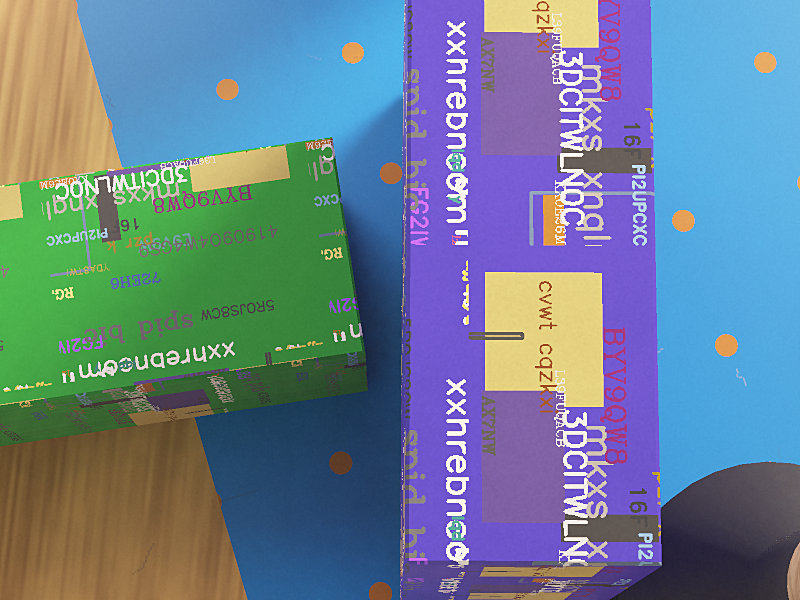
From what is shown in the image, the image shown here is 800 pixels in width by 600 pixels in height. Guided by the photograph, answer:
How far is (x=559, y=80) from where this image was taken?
1.436 ft

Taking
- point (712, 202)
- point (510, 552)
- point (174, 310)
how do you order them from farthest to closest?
point (712, 202), point (174, 310), point (510, 552)

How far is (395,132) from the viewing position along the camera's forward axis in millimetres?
740

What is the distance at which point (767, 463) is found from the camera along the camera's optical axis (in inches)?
20.77

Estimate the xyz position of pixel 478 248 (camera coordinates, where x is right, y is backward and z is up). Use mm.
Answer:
(16, -430, 11)

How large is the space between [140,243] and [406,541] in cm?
26.0

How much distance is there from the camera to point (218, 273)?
25.76 inches

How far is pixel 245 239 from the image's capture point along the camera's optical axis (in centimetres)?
65.7

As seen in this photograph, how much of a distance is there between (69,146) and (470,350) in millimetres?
345

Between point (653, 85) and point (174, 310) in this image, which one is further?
point (653, 85)

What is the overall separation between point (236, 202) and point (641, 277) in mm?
252

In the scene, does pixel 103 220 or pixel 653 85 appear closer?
pixel 103 220

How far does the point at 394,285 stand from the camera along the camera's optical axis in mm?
728

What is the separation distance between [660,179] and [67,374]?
22.3cm

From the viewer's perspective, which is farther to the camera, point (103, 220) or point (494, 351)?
point (103, 220)

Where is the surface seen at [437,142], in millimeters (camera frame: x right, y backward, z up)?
(8, -435, 33)

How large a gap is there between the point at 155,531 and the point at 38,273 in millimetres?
108

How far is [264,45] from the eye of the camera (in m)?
0.746

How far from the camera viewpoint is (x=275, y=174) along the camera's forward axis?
26.02 inches

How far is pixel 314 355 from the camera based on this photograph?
0.649 m

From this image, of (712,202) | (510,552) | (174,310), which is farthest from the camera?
(712,202)

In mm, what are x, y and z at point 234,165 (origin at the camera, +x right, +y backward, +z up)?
(-52, -662, 42)

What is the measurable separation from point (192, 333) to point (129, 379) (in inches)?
0.94
